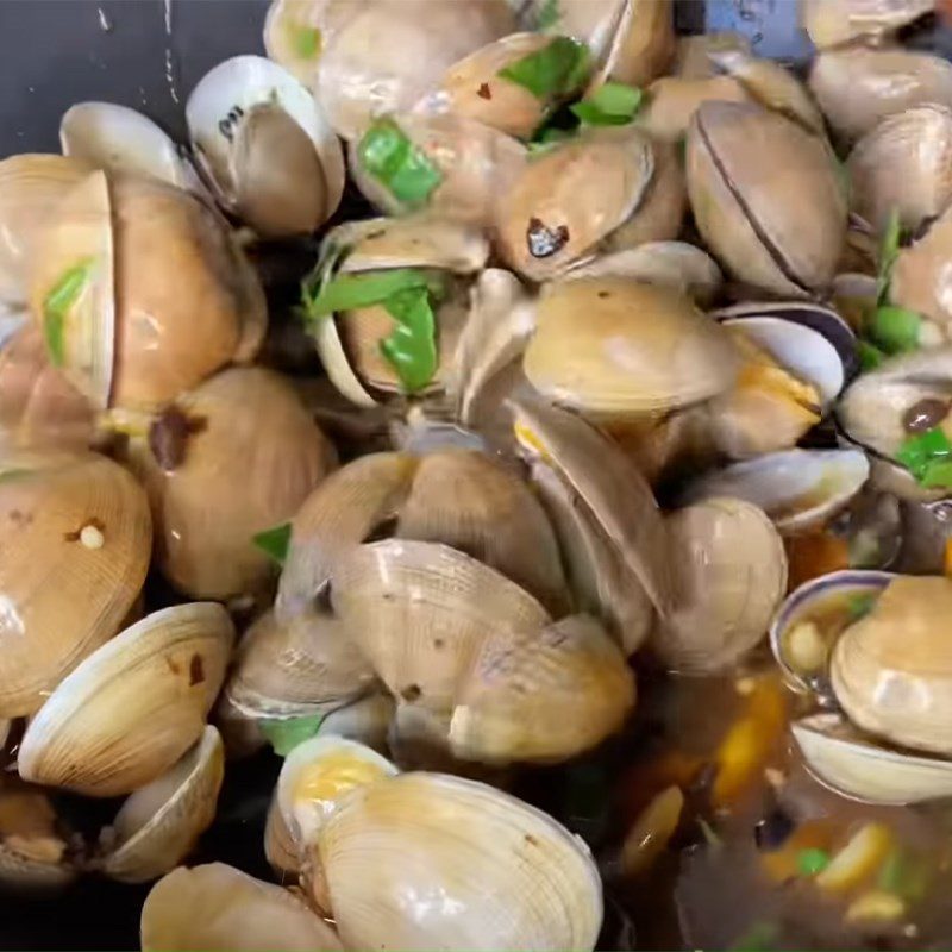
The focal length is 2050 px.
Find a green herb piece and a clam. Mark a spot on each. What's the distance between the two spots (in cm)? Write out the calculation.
Green herb piece: at (370, 289), depth: about 36.8 cm
Clam: at (142, 287), depth: about 34.9 cm
Offset across the image: about 3.8 cm
Depth offset = 36.8 - 34.9 = 1.9 cm
Total distance = sqrt(offset across the image^2 + depth offset^2) = sqrt(3.8^2 + 1.9^2) = 4.2 cm
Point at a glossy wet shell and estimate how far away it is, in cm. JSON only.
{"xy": [130, 705], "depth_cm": 32.5}
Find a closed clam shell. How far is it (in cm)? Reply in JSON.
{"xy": [227, 506], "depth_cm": 34.9}
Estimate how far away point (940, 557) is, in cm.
36.3
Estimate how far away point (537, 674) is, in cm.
31.5
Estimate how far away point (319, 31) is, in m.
0.409
